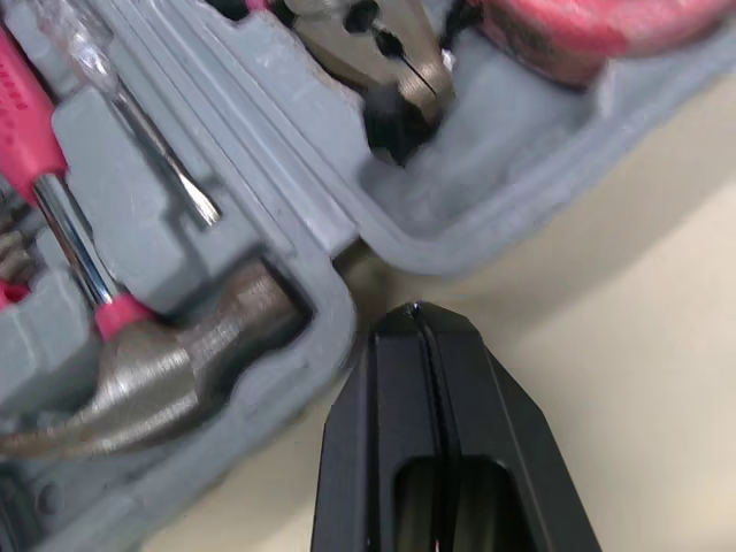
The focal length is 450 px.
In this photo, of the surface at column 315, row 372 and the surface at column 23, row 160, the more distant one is the surface at column 23, row 160.
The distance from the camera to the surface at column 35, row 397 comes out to 4.2 inches.
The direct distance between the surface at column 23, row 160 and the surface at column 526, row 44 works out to 5.0 inches.
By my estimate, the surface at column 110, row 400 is 3.7 inches from the camera.
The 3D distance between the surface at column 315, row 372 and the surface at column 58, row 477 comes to 3.0 inches.
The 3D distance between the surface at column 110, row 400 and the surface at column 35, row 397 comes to 1.2 inches.
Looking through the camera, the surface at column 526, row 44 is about 3.7 inches away.
